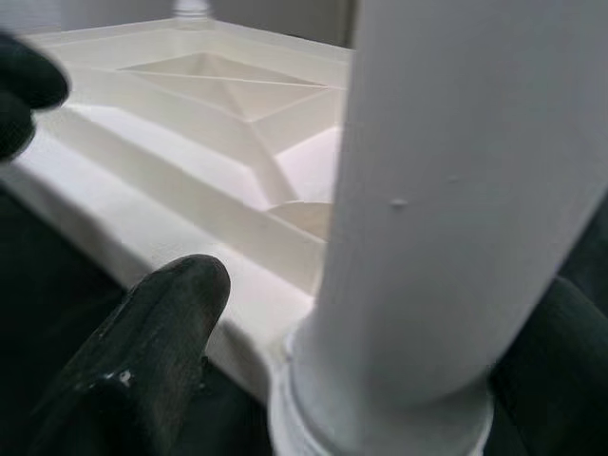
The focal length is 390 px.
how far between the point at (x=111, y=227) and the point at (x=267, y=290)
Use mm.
66 mm

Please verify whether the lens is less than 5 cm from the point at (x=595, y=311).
No

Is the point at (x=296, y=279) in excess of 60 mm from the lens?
Yes

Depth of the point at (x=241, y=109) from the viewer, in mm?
275 mm

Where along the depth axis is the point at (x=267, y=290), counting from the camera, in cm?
11.8 cm

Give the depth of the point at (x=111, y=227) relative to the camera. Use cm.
14.0 cm

